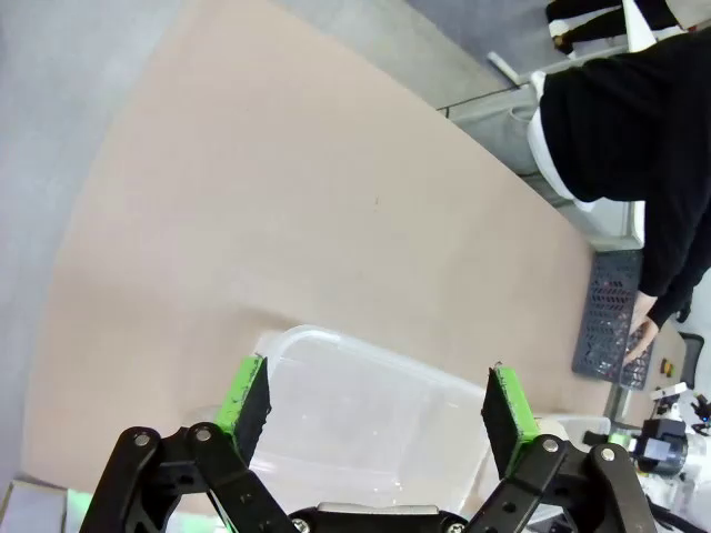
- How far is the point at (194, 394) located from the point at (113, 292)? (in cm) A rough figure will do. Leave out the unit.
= 14
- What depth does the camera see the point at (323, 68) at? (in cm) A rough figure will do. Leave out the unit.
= 47
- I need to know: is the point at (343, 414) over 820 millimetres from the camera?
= Nope.
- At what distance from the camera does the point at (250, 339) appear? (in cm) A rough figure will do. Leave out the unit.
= 44
